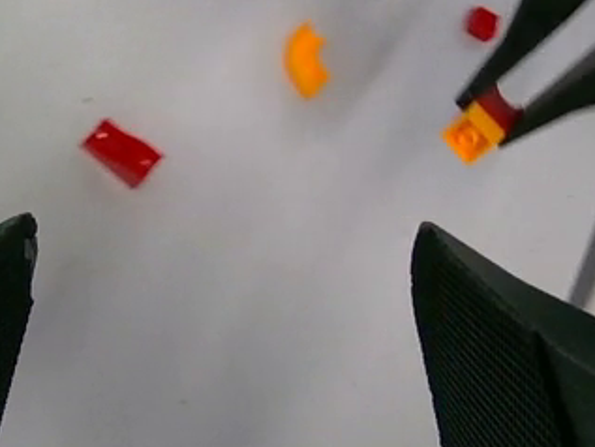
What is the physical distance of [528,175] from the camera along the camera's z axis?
1.489ft

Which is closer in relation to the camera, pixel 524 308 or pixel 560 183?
pixel 524 308

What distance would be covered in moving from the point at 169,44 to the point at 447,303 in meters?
0.271

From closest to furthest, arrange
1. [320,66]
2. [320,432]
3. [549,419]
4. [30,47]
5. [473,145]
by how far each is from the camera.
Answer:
[549,419]
[473,145]
[30,47]
[320,432]
[320,66]

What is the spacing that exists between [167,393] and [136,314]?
37mm

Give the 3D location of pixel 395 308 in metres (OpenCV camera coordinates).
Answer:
(0.050, 0.043, 0.390)

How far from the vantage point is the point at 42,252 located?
313mm

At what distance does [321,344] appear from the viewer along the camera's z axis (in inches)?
14.42

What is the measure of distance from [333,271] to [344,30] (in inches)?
5.42

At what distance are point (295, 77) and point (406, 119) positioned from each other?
74 mm

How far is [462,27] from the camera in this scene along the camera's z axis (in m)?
0.455

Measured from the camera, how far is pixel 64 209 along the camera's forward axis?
320 millimetres

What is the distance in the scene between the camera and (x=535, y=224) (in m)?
0.448

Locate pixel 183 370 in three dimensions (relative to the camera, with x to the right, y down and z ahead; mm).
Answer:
(-51, 65, 332)

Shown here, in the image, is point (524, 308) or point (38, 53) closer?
point (524, 308)

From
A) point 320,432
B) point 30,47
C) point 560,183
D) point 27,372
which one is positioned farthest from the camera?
point 560,183

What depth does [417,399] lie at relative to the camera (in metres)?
0.385

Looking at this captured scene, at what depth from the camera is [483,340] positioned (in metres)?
0.107

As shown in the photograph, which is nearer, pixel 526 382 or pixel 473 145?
pixel 526 382

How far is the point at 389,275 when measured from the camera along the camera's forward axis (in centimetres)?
39.2

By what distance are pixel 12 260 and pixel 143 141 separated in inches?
7.78

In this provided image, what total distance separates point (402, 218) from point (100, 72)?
177 mm

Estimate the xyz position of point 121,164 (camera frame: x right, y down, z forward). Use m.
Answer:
(-0.078, -0.026, 0.321)
